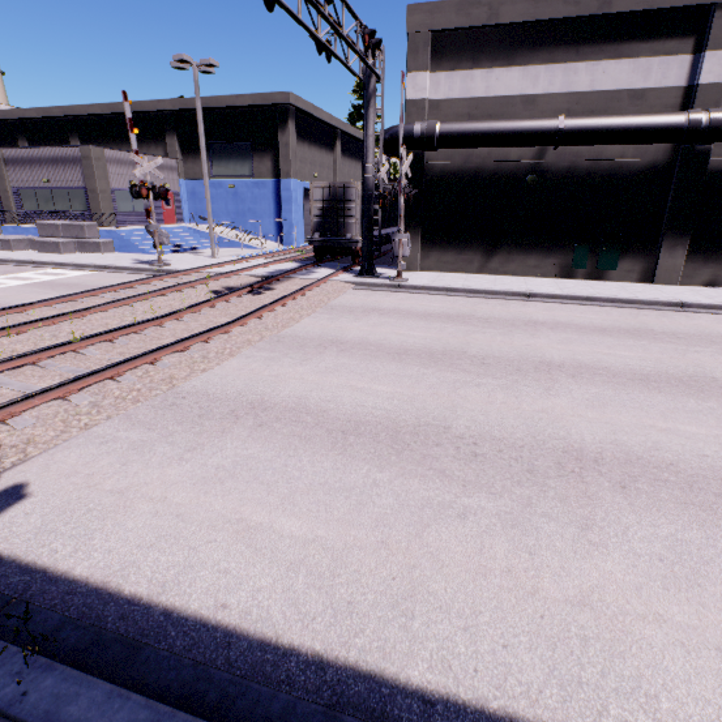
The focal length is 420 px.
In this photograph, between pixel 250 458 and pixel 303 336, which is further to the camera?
pixel 303 336

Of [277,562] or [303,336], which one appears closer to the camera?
[277,562]

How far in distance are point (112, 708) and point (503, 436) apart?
5.21m

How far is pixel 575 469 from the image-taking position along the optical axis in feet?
18.0

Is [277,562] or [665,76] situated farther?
[665,76]

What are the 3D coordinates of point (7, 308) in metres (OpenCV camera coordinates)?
(-10.01, -1.50, 11.96)

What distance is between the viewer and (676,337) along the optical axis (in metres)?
11.1

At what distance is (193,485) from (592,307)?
46.4 feet

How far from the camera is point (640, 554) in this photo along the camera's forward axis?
4176 mm

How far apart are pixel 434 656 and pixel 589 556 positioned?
6.35 ft

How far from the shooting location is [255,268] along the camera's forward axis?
799 inches

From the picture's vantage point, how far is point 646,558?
4129 mm

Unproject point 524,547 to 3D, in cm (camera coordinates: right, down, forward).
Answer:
(165, 187, 425)

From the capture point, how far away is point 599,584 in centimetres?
385

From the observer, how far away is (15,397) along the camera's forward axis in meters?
7.05

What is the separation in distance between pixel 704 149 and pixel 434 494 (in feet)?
61.5

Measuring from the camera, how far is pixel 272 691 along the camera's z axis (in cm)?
297

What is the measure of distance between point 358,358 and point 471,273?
12349 millimetres

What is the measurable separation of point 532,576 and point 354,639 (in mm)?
1739

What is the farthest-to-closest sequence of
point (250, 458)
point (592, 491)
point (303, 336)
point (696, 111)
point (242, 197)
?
point (242, 197) → point (696, 111) → point (303, 336) → point (250, 458) → point (592, 491)

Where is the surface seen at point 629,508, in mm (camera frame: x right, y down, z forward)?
(3082, 1681, 4799)

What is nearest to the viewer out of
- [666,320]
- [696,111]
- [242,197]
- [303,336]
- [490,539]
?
[490,539]

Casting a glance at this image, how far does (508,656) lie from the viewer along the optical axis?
3255mm
